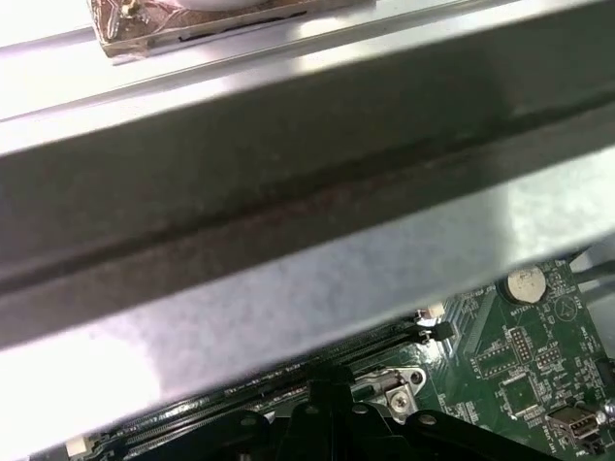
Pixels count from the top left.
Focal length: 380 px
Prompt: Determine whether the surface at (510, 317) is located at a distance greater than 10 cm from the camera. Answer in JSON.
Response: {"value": true}

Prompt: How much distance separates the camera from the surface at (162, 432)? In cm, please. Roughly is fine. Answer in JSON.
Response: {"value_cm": 16}

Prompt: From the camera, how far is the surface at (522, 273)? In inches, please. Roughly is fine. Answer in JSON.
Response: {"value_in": 7}

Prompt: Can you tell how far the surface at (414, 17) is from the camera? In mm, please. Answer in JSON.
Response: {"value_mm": 228}

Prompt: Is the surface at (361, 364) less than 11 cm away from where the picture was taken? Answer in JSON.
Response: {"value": false}

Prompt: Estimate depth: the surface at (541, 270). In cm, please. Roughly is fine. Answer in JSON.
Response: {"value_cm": 19}

